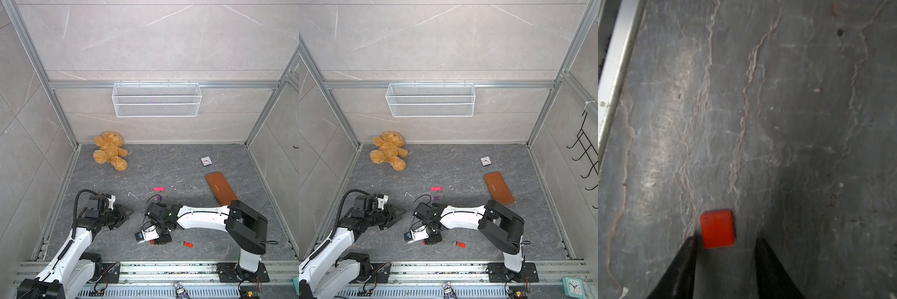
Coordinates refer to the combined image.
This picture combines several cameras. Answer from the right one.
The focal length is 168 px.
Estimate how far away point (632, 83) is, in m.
0.093
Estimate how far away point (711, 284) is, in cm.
10.1
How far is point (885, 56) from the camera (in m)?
0.092
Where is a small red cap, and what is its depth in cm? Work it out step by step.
Location: (717, 229)
Opposite edges: (701, 231), (733, 227)
Size in pixels = sqrt((733 - 701)^2 + (231 - 227)^2) = 32 px
Actual size: about 1.8 cm
Distance from the camera = focal length * actual size / size in pixels = 168 * 1.8 / 32 = 9.5 cm
